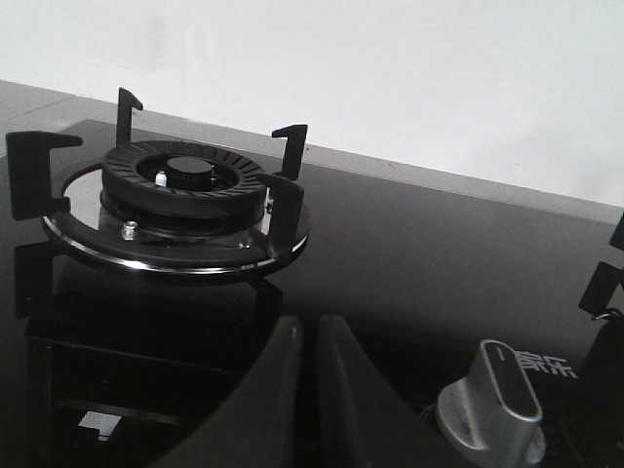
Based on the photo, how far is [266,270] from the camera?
0.296m

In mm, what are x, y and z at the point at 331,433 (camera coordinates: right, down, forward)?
(3, 35, 78)

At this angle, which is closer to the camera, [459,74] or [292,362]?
[292,362]

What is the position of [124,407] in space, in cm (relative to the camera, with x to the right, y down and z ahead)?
(-7.2, 7.4, 18.5)

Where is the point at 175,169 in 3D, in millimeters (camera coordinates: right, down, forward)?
(-89, -30, 315)

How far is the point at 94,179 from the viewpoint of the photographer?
0.343 m

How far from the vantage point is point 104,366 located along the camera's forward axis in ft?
0.662

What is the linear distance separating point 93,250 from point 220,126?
0.348 m

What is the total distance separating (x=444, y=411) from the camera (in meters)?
0.196

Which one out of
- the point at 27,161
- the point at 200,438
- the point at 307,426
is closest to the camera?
the point at 200,438

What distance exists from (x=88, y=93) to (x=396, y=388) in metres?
0.524

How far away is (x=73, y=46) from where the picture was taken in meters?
0.561

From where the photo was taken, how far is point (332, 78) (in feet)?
1.860

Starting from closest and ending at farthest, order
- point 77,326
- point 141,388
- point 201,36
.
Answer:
1. point 141,388
2. point 77,326
3. point 201,36

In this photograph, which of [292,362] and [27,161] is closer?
[292,362]

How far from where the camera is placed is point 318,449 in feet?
0.472

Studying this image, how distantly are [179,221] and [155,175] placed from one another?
0.181ft

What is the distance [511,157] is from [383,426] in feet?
1.943

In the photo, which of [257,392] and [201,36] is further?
[201,36]

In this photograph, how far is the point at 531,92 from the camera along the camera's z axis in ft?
1.862

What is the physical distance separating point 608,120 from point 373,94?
0.281 m

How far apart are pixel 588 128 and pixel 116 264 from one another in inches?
21.89

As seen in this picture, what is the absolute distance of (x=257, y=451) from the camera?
0.200 ft
